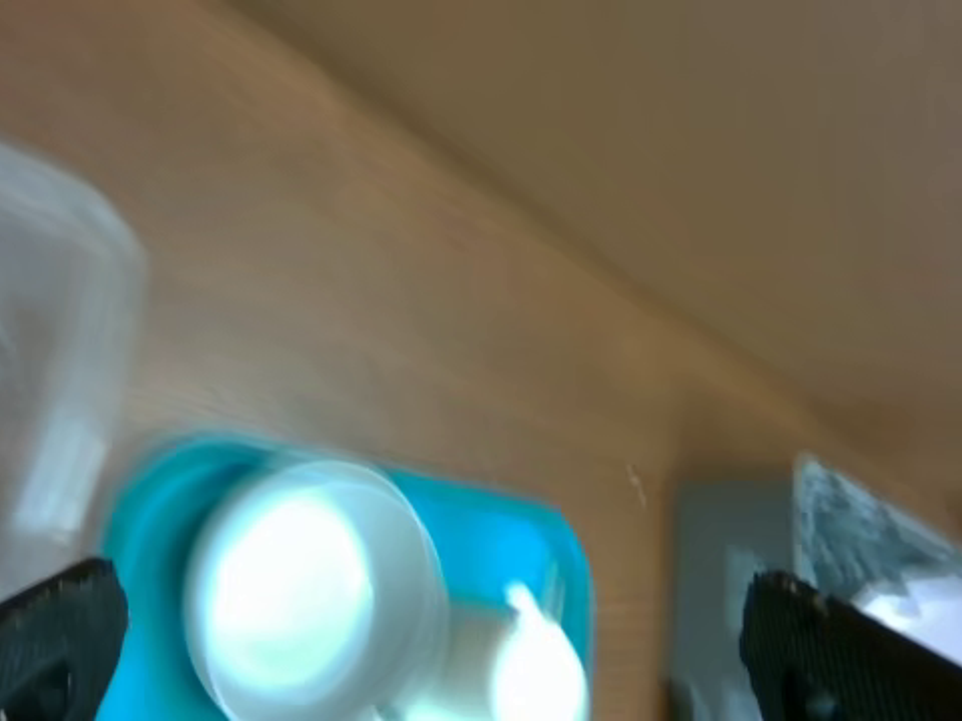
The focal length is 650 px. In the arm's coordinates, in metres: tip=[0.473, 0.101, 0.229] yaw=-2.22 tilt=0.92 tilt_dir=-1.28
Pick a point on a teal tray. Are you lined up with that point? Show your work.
Teal tray: at (502, 537)
Where the gripper would land if lowered straight down: (95, 541)
Offset right in the picture ≈ 0.233 m
Offset up in the picture ≈ 0.002 m
Picture right, in the arm's axes = (cos(yaw), sin(yaw)) = (cos(-2.22), sin(-2.22)) = (-0.605, -0.797)
Picture up, in the arm's axes = (-sin(yaw), cos(yaw)) = (0.797, -0.605)
Move = offset right × picture right + offset up × picture up = 0.233 × (-0.605, -0.797) + 0.002 × (0.797, -0.605) = (-0.139, -0.187) m
Goal = tip + move = (0.473, 0.101) + (-0.139, -0.187) = (0.334, -0.086) m
Length of the move = √((-0.139)² + (-0.187)²) = 0.233 m
Lined up (within 0.02 m)? 0.233 ≥ 0.02, so no
